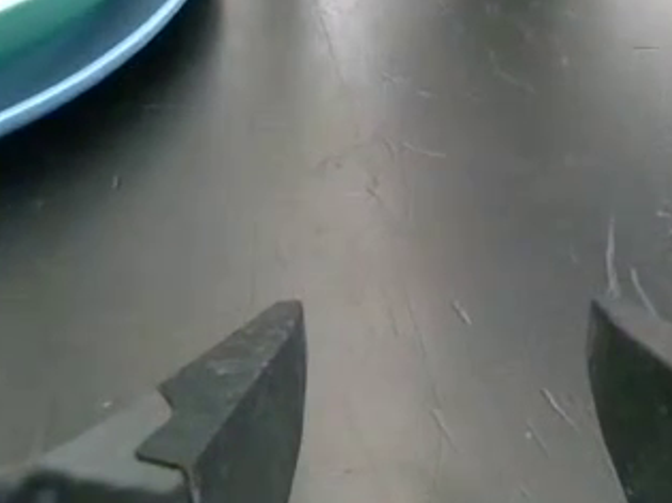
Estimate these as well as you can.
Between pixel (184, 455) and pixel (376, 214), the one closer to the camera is pixel (184, 455).
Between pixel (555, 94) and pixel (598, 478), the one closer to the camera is pixel (598, 478).
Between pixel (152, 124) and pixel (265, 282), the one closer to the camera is pixel (265, 282).
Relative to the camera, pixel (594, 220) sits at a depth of 20.2cm.
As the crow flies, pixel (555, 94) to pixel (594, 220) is 5.6cm.
